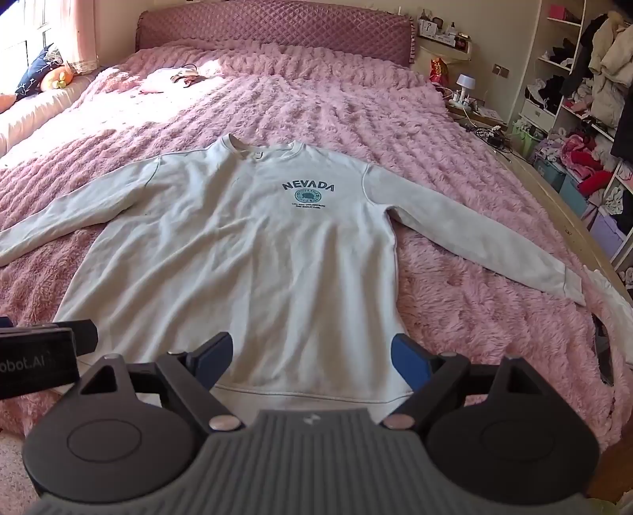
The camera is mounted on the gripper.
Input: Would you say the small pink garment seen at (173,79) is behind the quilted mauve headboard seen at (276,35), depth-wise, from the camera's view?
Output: No.
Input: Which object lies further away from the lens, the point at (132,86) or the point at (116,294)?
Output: The point at (132,86).
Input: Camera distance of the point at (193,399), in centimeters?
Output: 6.5 centimeters.
